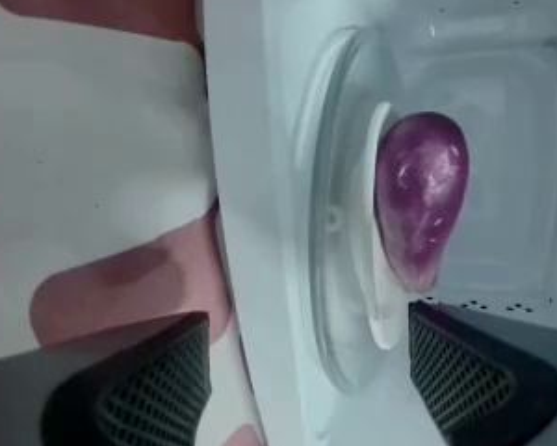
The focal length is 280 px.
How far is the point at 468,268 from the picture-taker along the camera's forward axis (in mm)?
293

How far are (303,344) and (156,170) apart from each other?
0.309ft

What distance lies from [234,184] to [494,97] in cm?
29.0

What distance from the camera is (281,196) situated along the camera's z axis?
97mm

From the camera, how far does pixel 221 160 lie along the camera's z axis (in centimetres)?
10.1

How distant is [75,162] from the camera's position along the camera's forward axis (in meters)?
0.08

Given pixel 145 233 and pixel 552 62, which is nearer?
pixel 145 233

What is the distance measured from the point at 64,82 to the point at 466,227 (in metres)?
0.36

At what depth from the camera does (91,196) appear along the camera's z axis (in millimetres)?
84

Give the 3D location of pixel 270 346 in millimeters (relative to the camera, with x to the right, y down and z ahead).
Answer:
(-4, 55, 123)

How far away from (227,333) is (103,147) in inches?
4.24

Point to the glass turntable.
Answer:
(338, 229)

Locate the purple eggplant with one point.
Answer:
(422, 192)

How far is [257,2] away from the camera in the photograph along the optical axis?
2.89 inches

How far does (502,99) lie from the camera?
0.22m

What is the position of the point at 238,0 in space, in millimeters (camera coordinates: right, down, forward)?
(-15, -73, 75)

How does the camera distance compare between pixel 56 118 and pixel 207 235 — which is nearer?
pixel 56 118

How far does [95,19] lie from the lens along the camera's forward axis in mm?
70
